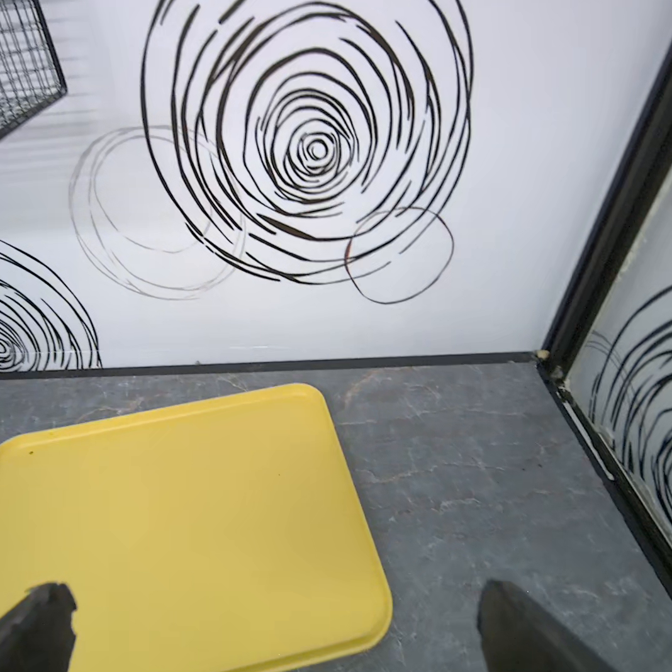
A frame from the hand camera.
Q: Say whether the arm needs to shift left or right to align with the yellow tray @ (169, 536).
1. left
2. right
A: 1.
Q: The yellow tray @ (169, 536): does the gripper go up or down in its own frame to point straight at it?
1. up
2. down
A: 2.
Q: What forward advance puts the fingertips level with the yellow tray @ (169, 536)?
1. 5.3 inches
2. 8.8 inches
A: 2.
